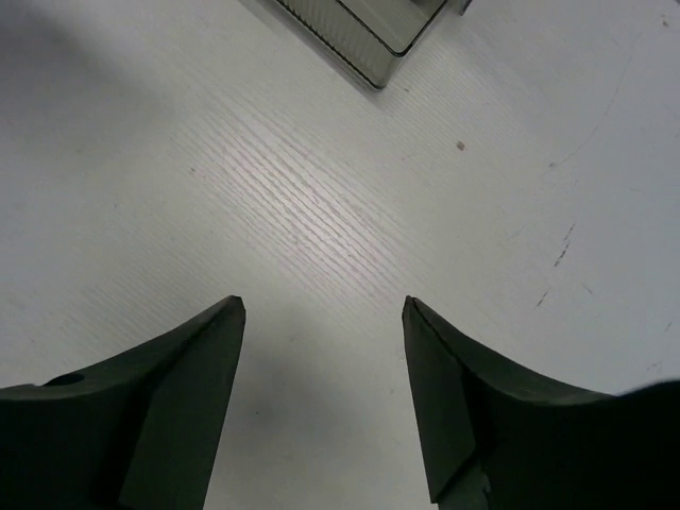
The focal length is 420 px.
I'd like the distance from the camera to the surface at [182, 64]. Use cm. Answer: 27.5
What distance separates the surface at [133, 335] from the camera? Use cm. Answer: 26.3
What's the z-distance of the surface at [588, 278] from the camera? Use cm. Answer: 31.2
Is the surface at [428, 313] farther from the camera than the surface at [154, 180], or is it the other way around? Answer: surface at [154, 180]
Distance of the surface at [133, 335] relative to the surface at [3, 369]? Use cm. Answer: 7.8
Estimate the camera's range to the surface at [3, 369]. Use cm. Answer: 25.2
How far is the surface at [463, 249] from me, looking through this camera? Use cm. Answer: 29.8
